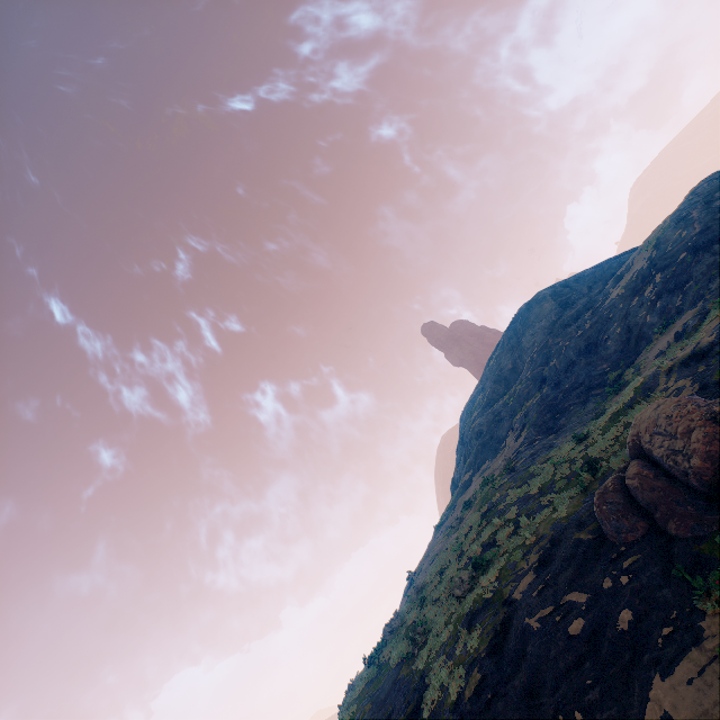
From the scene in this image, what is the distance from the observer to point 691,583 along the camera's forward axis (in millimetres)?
7445

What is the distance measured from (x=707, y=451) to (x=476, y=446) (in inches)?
1210

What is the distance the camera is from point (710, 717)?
18.2 ft

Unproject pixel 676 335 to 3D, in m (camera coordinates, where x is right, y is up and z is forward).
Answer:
(16.56, 1.27, 18.83)

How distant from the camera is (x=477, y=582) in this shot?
1378 cm

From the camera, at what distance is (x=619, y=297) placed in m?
28.9

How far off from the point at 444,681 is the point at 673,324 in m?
21.8

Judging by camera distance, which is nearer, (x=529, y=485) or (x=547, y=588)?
(x=547, y=588)

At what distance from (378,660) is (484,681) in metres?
8.35

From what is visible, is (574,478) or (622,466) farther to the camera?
(574,478)

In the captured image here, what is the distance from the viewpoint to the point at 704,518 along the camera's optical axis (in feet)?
26.8

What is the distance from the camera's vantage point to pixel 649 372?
52.3 feet

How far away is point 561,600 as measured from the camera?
30.9ft

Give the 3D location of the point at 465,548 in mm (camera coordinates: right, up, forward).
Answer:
(5182, -9283, 17734)

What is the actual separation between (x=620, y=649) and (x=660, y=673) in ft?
2.89

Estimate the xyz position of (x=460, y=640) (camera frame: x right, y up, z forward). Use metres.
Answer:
(3.20, -8.93, 11.45)

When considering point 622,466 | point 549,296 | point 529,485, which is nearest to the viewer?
point 622,466

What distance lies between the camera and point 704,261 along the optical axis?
69.9ft

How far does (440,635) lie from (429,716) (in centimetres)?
277

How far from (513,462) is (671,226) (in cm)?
2147

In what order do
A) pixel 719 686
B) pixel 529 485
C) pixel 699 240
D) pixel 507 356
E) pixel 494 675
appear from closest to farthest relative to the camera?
pixel 719 686 → pixel 494 675 → pixel 529 485 → pixel 699 240 → pixel 507 356

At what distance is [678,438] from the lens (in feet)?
29.6
